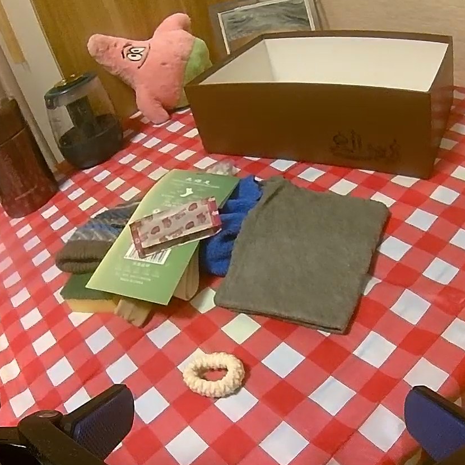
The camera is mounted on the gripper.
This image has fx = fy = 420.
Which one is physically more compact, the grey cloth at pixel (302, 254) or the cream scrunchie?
cream scrunchie
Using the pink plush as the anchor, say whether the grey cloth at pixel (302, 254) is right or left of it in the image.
right
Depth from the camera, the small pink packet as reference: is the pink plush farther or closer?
farther
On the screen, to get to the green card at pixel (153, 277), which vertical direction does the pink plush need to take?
down
